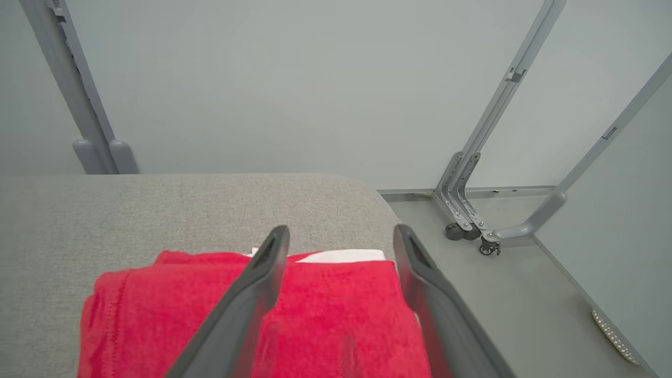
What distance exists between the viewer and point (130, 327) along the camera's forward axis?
14.2 centimetres

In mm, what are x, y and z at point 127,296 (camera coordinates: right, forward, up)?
(-119, 145, -50)

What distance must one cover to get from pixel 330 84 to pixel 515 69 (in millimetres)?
524

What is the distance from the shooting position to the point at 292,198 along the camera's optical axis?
33.8 centimetres

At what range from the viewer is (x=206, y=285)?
6.02 inches

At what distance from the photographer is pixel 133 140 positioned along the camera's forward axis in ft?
1.885

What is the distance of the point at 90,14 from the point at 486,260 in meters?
1.129

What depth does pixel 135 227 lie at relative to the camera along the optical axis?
0.838ft

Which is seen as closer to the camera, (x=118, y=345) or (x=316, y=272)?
(x=118, y=345)

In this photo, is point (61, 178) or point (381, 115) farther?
point (381, 115)

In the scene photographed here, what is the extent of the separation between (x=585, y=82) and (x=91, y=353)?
122.6 cm

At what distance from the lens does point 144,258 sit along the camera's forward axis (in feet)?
0.757

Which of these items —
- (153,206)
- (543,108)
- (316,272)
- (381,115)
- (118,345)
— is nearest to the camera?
(118,345)

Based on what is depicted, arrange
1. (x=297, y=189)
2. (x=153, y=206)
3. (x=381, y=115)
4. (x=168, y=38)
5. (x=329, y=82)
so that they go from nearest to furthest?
(x=153, y=206) → (x=297, y=189) → (x=168, y=38) → (x=329, y=82) → (x=381, y=115)

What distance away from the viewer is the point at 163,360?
13.9 cm

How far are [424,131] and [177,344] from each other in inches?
30.42

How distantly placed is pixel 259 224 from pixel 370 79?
1.621ft

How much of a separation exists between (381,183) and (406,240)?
0.778m

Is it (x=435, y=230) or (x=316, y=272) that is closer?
(x=316, y=272)

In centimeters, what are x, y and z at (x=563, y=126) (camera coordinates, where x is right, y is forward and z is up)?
(81.1, 89.3, 29.4)

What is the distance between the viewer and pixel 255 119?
61.4 centimetres

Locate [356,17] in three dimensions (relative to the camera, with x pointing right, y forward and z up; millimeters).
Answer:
(43, 526, 395)

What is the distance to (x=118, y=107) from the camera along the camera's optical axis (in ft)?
1.721
